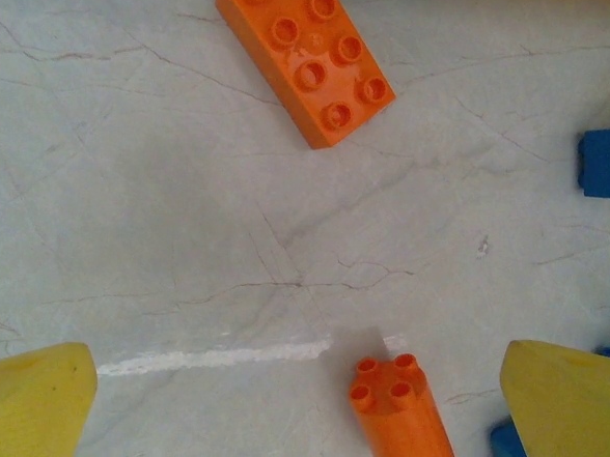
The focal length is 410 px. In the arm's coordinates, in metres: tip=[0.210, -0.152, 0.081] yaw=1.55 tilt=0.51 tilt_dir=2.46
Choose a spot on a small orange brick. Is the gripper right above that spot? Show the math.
Small orange brick: at (398, 406)
Where the gripper would land: (240, 292)
Error right in the image ≈ 0.050 m
Error up in the image ≈ -0.039 m
Image right, in the arm's axes = (cos(yaw), sin(yaw)) = (cos(1.55), sin(1.55)) = (0.021, 1.000)
Image up, in the arm's axes = (-sin(yaw), cos(yaw)) = (-1.000, 0.021)
Move = error right * image right + error up * image up = 0.050 * (0.021, 1.000) + (-0.039) * (-1.000, 0.021) = (0.040, 0.049) m
Target = tip + move = (0.210, -0.152) + (0.040, 0.049) = (0.250, -0.103) m
Length of the move = sqrt(0.040^2 + 0.049^2) = 0.063 m
Lined up (within 0.02 m)? 0.063 >= 0.02, so no
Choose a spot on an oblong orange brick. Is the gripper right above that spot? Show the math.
Oblong orange brick: at (305, 47)
Where the gripper would land: (240, 292)
Error right in the image ≈ 0.018 m
Error up in the image ≈ 0.086 m
Image right, in the arm's axes = (cos(yaw), sin(yaw)) = (cos(1.55), sin(1.55)) = (0.021, 1.000)
Image up, in the arm's axes = (-sin(yaw), cos(yaw)) = (-1.000, 0.021)
Move = error right * image right + error up * image up = 0.018 * (0.021, 1.000) + 0.086 * (-1.000, 0.021) = (-0.086, 0.020) m
Target = tip + move = (0.210, -0.152) + (-0.086, 0.020) = (0.124, -0.132) m
Length of the move = sqrt((-0.086)^2 + 0.020^2) = 0.088 m
Lined up (within 0.02 m)? 0.088 >= 0.02, so no
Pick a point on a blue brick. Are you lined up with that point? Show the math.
Blue brick: at (603, 163)
Where the gripper would land: (240, 292)
Error right in the image ≈ 0.166 m
Error up in the image ≈ 0.049 m
Image right, in the arm's axes = (cos(yaw), sin(yaw)) = (cos(1.55), sin(1.55)) = (0.021, 1.000)
Image up, in the arm's axes = (-sin(yaw), cos(yaw)) = (-1.000, 0.021)
Move = error right * image right + error up * image up = 0.166 * (0.021, 1.000) + 0.049 * (-1.000, 0.021) = (-0.046, 0.167) m
Target = tip + move = (0.210, -0.152) + (-0.046, 0.167) = (0.164, 0.015) m
Length of the move = sqrt((-0.046)^2 + 0.167^2) = 0.173 m
Lined up (within 0.02 m)? 0.173 >= 0.02, so no
